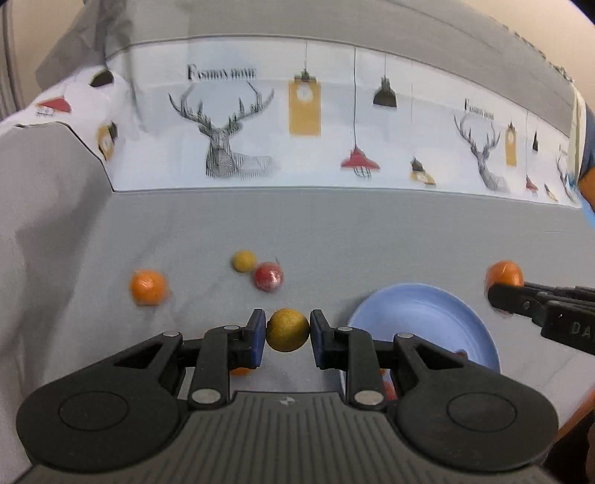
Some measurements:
how far away is the yellow fruit @ (288, 328) from the camera in this shot About 13.8cm.
What's the actual width across the red fruit @ (267, 274)? About 3.2cm.
At what distance from the camera does the red fruit @ (267, 274) appear? About 29.7cm.
How far are the yellow fruit @ (288, 328) and the blue plate @ (426, 311) from each other? About 22.9cm.
distance from camera to the blue plate? About 29.5cm.
